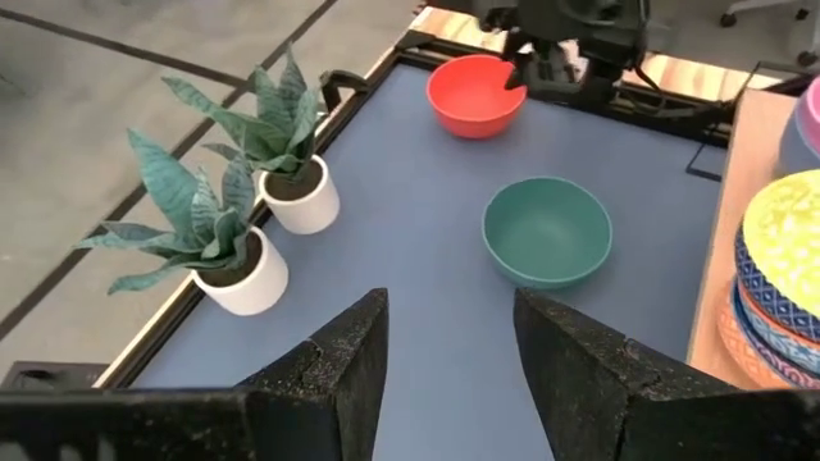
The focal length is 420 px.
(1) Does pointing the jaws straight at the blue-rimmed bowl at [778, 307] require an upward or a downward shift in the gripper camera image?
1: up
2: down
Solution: 2
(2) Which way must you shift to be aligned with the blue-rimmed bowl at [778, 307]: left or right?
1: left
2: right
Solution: 2
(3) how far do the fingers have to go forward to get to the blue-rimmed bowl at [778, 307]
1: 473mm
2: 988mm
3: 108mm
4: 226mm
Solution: 3
